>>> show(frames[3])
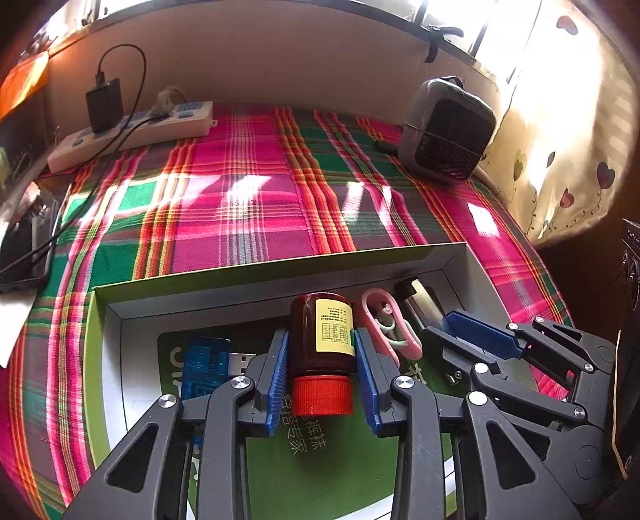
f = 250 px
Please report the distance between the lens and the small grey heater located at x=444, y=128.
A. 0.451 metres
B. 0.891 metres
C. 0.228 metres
C.
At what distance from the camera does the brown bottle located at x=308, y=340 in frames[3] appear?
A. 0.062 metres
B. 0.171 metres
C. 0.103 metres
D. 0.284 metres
C.
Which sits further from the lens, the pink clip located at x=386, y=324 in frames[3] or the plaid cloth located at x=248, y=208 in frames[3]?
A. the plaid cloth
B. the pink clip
A.
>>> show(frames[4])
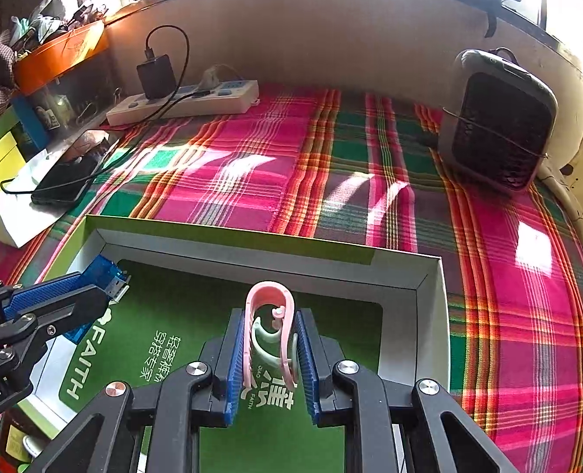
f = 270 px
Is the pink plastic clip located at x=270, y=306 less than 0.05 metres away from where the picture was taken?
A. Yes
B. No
B.
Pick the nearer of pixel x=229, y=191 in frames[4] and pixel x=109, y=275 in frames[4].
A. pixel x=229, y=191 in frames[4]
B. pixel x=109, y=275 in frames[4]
B.
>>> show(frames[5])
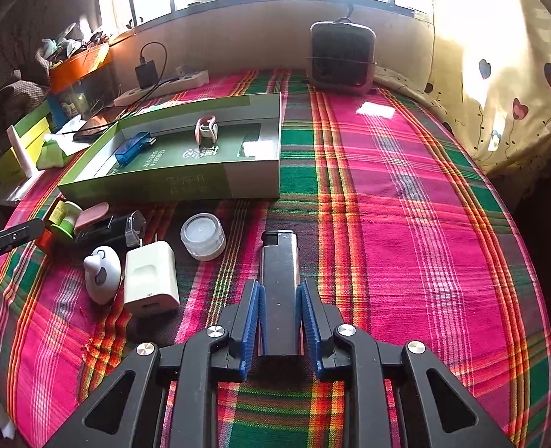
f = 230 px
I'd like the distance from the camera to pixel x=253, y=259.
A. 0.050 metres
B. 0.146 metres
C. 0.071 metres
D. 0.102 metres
B.
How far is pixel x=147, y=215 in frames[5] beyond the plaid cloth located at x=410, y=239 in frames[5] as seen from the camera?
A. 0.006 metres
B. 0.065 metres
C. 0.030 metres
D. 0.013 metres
C.
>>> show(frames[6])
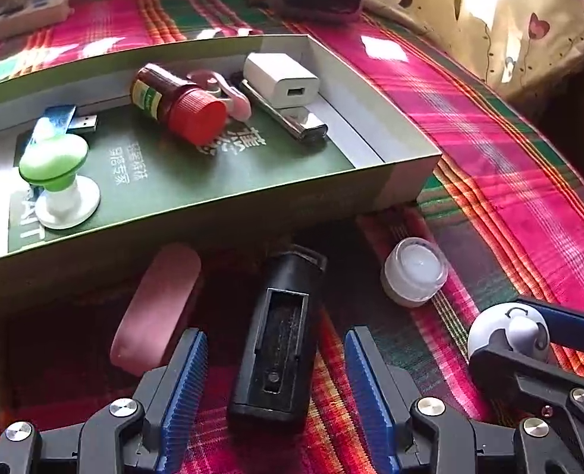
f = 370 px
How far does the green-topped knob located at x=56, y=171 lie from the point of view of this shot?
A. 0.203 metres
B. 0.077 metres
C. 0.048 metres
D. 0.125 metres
D.
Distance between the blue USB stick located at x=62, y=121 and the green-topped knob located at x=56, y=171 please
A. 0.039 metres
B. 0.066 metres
B.
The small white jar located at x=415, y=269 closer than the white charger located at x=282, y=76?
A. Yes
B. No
A.
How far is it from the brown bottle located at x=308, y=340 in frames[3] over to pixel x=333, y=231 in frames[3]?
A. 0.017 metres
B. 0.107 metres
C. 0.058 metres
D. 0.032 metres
B.
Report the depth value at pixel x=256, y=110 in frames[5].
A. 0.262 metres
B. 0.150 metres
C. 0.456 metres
A.
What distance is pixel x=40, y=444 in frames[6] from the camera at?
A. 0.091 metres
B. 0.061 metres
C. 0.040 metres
B.
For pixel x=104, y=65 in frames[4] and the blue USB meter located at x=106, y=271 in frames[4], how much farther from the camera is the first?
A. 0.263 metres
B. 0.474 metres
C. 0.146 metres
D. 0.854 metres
A.
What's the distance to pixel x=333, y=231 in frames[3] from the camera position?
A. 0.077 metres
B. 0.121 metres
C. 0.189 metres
C.
